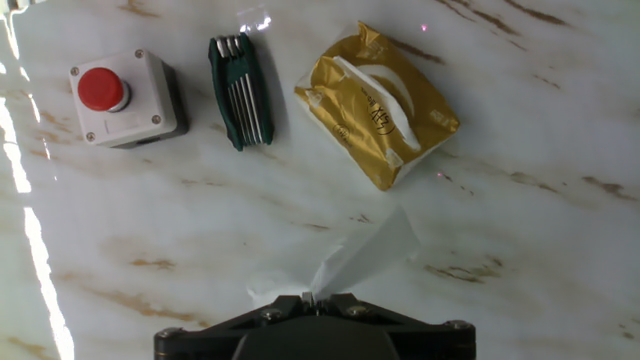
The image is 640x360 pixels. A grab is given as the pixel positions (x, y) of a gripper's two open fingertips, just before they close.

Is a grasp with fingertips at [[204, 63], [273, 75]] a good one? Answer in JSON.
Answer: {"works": true}

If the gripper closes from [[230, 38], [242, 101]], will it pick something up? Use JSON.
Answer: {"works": false, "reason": "finger_hits_object"}

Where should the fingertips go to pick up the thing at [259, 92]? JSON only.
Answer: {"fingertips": [[209, 102], [276, 86]]}

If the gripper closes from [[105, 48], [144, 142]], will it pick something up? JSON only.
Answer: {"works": true}

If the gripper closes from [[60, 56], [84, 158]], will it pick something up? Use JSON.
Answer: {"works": false, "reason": "slips"}

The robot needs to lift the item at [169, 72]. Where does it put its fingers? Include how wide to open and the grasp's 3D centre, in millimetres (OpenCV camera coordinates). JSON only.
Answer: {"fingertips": [[112, 45], [126, 147]], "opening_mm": 87, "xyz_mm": [-172, -67, 384]}

